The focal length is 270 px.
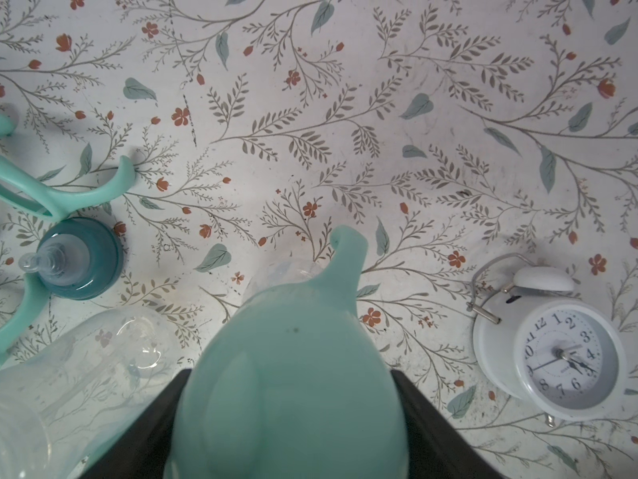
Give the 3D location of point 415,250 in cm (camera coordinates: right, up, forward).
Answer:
(8.6, -0.9, 25.5)

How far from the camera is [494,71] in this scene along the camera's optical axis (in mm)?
265

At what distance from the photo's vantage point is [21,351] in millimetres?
216

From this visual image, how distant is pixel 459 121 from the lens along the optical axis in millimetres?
261

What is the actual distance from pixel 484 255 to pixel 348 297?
0.20 meters

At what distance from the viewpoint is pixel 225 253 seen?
0.24m

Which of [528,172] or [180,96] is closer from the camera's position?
[180,96]

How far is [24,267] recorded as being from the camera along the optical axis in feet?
0.58

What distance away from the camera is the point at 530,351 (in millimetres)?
226

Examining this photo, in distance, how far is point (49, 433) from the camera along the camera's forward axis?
10.8 cm

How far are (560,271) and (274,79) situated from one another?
0.921 feet

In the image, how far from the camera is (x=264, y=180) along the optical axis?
0.24 m

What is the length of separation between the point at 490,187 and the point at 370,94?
0.445ft

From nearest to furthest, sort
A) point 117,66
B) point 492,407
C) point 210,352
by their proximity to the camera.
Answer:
point 210,352 → point 117,66 → point 492,407

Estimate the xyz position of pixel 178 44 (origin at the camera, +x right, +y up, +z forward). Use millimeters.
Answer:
(-131, 170, 233)

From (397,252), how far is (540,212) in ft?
0.45

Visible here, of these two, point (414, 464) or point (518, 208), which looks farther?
point (518, 208)

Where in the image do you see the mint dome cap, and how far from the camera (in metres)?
(292, 372), 0.069 metres
